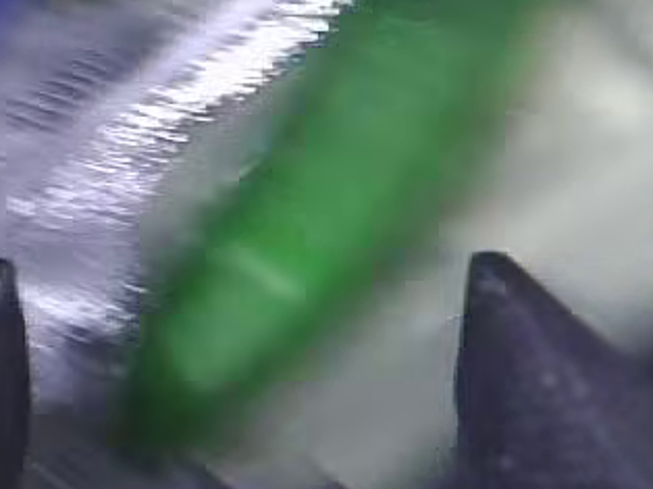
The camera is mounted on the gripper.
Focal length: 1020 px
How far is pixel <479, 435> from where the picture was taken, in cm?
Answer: around 11.6 cm
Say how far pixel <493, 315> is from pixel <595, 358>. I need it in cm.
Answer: around 1.3 cm
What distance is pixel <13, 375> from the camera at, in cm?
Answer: around 11.3 cm
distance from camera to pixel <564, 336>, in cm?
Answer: around 10.2 cm
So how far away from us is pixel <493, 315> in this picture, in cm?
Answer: around 10.9 cm
